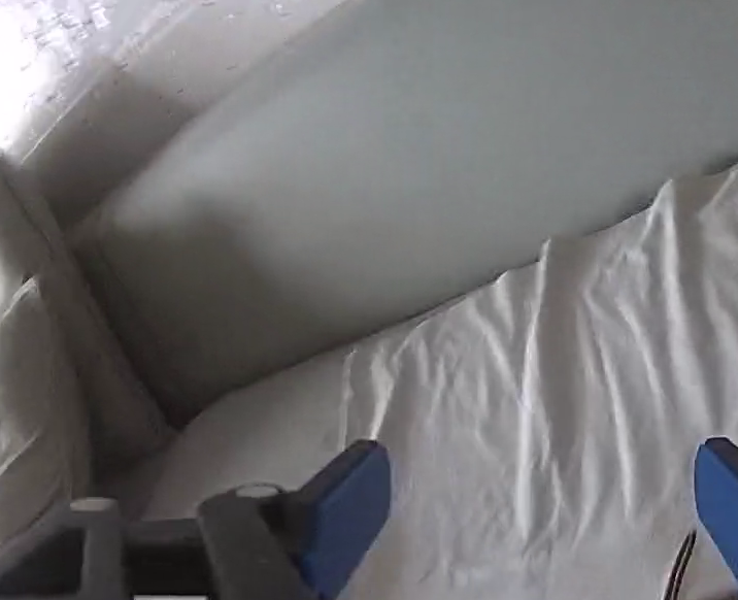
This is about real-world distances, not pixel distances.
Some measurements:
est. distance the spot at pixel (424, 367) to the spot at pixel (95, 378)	524 mm
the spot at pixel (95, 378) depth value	968 mm
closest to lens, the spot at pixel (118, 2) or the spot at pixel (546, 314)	the spot at pixel (546, 314)
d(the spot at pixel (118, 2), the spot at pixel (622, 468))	768 mm
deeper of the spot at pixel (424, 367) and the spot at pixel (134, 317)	the spot at pixel (134, 317)
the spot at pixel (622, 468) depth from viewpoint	429 mm
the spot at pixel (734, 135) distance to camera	525 mm
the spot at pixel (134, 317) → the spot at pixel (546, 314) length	612 mm
